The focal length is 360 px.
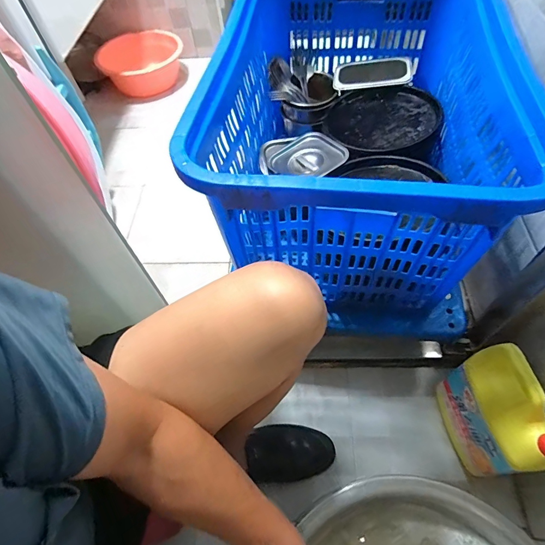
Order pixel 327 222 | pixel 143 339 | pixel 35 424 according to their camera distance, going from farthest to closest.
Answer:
pixel 327 222, pixel 143 339, pixel 35 424

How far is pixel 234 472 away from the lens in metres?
0.377

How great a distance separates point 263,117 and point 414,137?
1.014 ft

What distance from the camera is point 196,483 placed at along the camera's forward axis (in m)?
0.354

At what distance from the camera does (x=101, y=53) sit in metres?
1.340

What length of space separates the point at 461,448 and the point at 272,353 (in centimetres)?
50.9

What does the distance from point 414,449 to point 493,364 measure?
246mm

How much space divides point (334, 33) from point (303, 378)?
782 mm

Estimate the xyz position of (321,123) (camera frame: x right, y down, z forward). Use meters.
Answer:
(0.111, -0.340, 0.815)

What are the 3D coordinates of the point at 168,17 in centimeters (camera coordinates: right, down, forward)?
(-40.1, -98.7, 140.0)

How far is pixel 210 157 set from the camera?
0.521 m

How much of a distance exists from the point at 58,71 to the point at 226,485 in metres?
0.924

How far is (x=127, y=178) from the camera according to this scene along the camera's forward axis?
1.179 meters

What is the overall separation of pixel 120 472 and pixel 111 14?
1611mm

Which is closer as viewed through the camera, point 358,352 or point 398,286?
point 398,286

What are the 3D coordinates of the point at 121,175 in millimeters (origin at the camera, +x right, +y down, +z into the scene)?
(-492, -314, 1172)

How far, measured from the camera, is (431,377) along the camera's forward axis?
749mm

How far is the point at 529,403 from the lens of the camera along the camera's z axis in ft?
1.618

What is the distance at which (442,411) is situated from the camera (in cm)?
68.6

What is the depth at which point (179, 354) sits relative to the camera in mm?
383

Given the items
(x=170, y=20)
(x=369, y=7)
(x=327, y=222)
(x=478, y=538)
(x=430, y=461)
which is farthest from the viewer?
(x=170, y=20)

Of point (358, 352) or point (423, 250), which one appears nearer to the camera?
point (423, 250)

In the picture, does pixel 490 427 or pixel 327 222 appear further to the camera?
pixel 490 427
